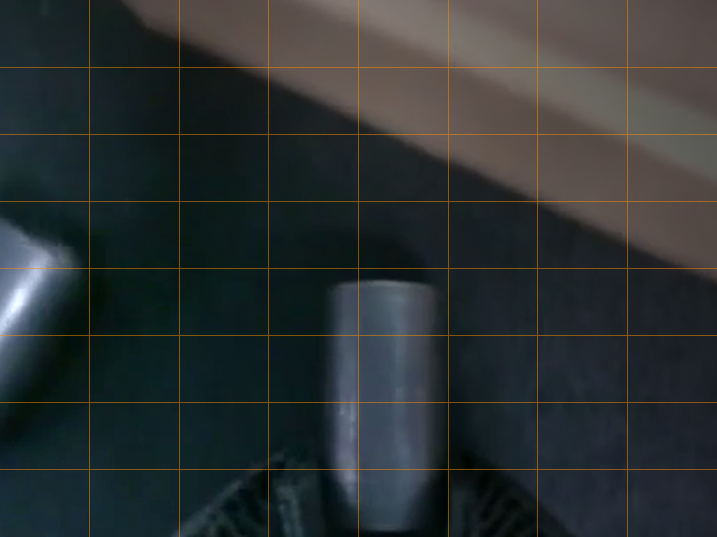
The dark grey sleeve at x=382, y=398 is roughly 0.7 in across.
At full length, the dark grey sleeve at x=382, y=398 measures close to 1.5 in.
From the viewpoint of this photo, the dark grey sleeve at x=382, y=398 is 4.8 in away.
